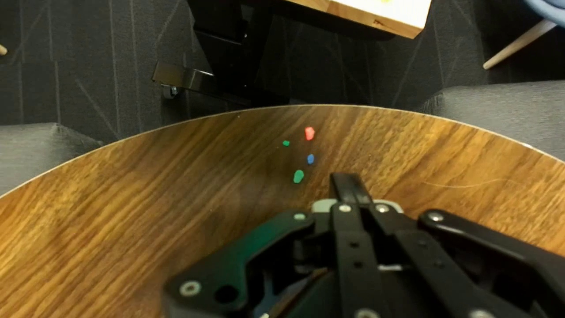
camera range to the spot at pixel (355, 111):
22 cm
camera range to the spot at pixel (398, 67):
126 cm
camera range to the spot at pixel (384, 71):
126 cm
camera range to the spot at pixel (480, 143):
23 cm
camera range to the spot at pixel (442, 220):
12 cm
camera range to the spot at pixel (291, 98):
122 cm
